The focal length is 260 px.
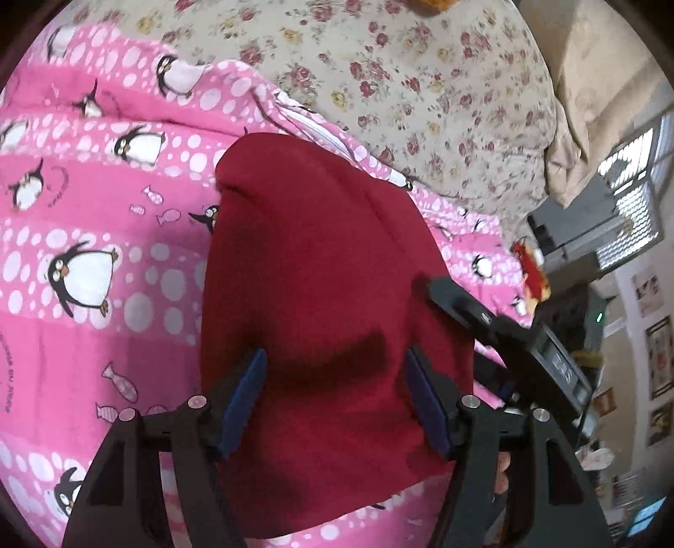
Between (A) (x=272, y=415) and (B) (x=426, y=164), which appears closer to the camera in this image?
(A) (x=272, y=415)

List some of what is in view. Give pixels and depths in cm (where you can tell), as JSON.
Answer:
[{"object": "floral bedspread", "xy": [400, 84], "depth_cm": 28.1}, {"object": "pink penguin-print sheet", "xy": [84, 210]}, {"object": "dark red garment", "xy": [320, 295], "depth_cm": 13.1}]

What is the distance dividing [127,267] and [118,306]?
0.088 ft

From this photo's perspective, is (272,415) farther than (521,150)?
No

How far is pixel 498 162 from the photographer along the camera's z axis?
17.78 inches

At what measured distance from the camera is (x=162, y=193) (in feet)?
0.526

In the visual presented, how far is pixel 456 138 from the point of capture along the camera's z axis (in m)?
0.372

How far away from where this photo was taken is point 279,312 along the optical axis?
123mm

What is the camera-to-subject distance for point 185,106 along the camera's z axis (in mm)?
170

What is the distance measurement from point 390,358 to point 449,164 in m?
0.390

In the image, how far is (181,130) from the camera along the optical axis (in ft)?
0.604

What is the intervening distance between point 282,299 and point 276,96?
22.0cm

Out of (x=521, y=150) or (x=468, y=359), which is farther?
(x=521, y=150)

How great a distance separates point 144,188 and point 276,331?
0.157 meters

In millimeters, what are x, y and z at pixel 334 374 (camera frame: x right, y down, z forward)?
(-1, 45, 122)

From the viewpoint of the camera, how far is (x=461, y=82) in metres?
0.299

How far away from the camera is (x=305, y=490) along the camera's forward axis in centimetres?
9.7

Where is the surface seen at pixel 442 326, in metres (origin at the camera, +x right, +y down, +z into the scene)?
(0.064, 0.026, 0.147)
